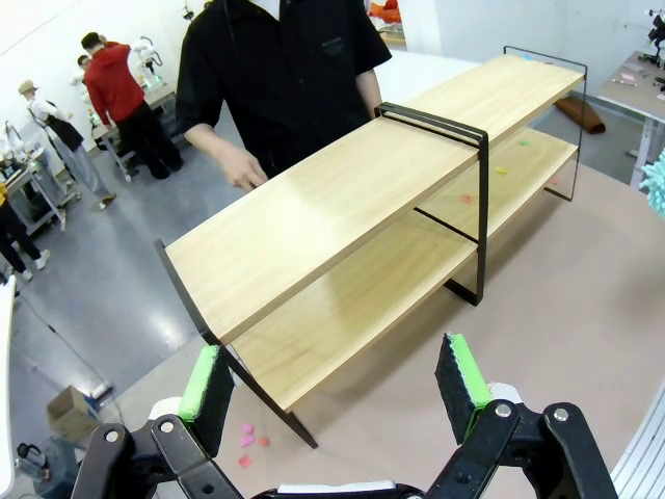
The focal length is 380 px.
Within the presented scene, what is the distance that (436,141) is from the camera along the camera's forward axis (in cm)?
48.5

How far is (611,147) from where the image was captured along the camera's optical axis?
6.818 ft

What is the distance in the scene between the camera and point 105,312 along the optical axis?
7.346 feet

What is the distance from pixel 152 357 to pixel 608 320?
2.061m

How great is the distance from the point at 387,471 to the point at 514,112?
59.2cm

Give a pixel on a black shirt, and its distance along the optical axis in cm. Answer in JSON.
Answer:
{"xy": [282, 73], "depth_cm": 72.1}

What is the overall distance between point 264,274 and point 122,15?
5.229 m

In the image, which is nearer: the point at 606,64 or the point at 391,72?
the point at 391,72

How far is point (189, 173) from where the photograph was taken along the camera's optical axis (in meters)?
3.360

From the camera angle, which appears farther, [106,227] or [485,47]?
[106,227]

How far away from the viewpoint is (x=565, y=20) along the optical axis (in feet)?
7.857

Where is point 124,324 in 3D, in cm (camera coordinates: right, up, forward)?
(-131.6, -44.2, 211.3)

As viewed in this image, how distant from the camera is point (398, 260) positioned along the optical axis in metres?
0.602

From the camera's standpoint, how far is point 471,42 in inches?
75.70

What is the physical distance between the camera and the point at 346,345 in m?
0.514

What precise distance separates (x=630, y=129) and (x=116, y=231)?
14.361ft

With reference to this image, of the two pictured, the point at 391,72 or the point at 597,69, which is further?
the point at 597,69

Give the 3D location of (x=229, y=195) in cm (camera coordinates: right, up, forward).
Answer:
(-81.1, 46.4, 287.1)
